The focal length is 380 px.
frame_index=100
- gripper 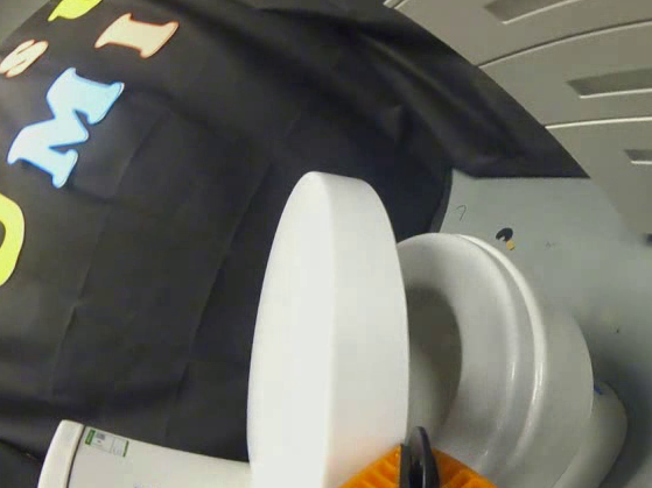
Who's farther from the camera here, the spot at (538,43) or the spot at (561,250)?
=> The spot at (561,250).
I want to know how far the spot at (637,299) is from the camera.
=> Around 15.5 in.
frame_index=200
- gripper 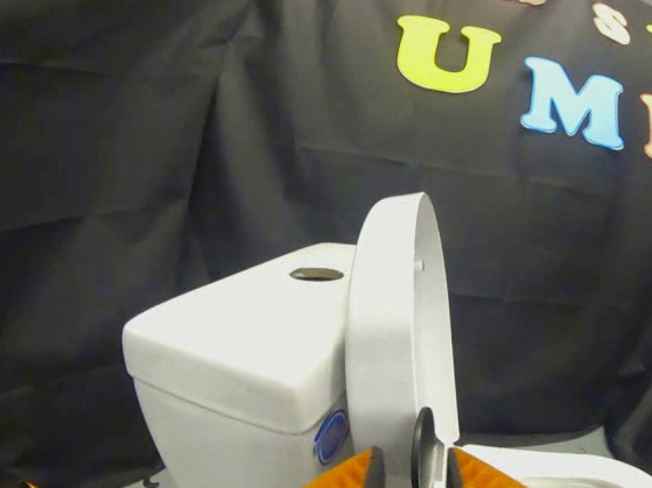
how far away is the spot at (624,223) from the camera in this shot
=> Around 35.0 in.
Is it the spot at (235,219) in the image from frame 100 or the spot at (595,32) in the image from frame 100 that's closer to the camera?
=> The spot at (595,32) in the image from frame 100.
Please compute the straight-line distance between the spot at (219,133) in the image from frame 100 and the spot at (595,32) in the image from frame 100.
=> Around 36.3 in.
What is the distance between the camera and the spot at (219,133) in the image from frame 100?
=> Around 37.7 in.
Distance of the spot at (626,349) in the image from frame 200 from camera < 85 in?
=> Yes.
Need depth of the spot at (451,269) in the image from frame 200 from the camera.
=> Around 38.0 in.
